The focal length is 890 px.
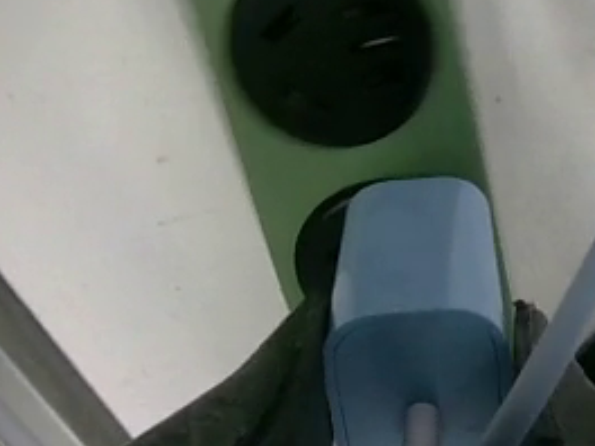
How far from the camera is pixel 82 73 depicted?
19.7 cm

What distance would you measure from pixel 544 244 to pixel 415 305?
88mm

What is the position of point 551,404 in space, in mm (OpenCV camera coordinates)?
(28, 21, 97)

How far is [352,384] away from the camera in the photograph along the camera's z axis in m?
0.132

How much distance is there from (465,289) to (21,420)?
0.509 feet

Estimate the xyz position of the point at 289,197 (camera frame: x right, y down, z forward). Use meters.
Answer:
(-0.001, -0.005, 0.173)

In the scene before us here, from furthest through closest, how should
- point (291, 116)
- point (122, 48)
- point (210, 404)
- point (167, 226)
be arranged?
point (167, 226)
point (122, 48)
point (291, 116)
point (210, 404)

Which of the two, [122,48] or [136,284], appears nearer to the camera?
[122,48]

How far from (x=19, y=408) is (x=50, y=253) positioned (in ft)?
0.160

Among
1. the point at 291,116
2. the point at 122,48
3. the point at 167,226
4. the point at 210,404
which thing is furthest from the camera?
the point at 167,226

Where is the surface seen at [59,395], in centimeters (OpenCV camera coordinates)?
(-6.0, 4.4, 24.2)

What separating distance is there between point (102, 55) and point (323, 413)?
0.112 metres

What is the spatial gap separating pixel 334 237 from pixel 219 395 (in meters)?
0.068

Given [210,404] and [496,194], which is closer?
[210,404]

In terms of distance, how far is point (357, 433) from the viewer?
0.448 feet

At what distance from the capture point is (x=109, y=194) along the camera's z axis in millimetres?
211

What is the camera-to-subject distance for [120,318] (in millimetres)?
228

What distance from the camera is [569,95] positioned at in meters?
0.187

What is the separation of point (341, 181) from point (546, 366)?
0.075 m

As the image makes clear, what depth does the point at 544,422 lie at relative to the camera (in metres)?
0.093

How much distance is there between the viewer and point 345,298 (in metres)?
0.135

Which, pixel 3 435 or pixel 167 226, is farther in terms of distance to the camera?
pixel 3 435

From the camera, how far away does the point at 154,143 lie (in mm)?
204
